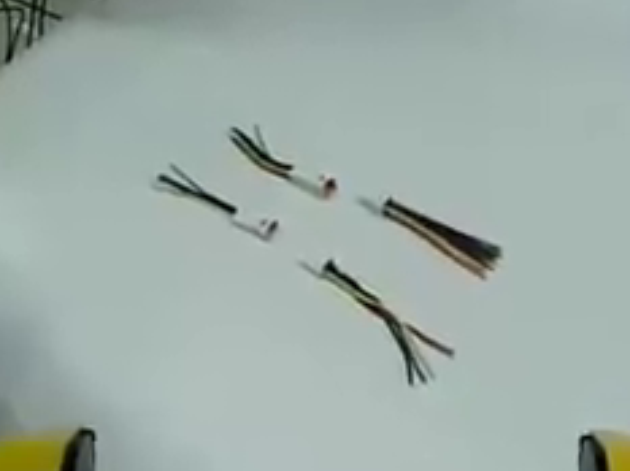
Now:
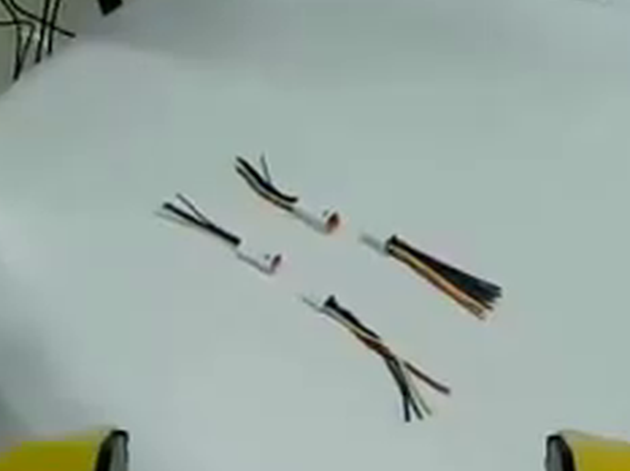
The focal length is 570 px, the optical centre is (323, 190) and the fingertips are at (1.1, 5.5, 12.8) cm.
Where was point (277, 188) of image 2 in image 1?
[272, 156]
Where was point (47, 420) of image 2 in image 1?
[35, 405]
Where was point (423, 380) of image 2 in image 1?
[426, 342]
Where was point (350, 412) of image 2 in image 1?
[348, 378]
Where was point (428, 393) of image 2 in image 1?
[432, 356]
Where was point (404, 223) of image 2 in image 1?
[401, 186]
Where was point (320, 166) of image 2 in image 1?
[314, 133]
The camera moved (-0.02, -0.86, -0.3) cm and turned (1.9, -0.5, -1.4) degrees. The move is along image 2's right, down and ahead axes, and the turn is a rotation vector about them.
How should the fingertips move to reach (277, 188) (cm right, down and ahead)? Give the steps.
In image 1: (272, 156)
Lens distortion: small
Corrected for the turn = (272, 156) rotated by (-1.9, 0.5, 1.4) degrees = (278, 174)
Disparity in y = 174 - 188 = -14 px
Pixels from centre = 174 - 190 = -16 px
Depth = (focal length * move down - pixels from centre * move ahead) / disparity = (570 * (-0.86) - (-16) * (-0.3)) / (-14) = (-490.2 - 4.8) / (-14) = -495 / (-14) = 35.4 cm
Right of the camera = (x - centre x) * depth / focal length = (277 - 323) * 35.4 / 570 = -2.9 cm
Down from the camera = (y - centre y) * depth / focal length = (188 - 190) * 35.4 / 570 = -0.1 cm
Offset = (right, down, depth) - fingertips = (-2.9, -0.1, 35.4) - (1.1, 5.5, 12.8) = (-4.0, -5.6, 22.6) cm
If I closed now, would that point be between the fingertips? no
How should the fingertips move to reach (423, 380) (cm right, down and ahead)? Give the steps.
In image 1: (426, 342)
Lens distortion: too large to triangulate
Depth: about 24.4 cm
Right of the camera: about 4.5 cm
Down from the camera: about 8.6 cm
Offset = (right, down, depth) - fingertips = (4.5, 8.6, 24.4) - (1.1, 5.5, 12.8) = (3.4, 3.1, 11.6) cm
If I closed now, would that point be between the fingertips? no
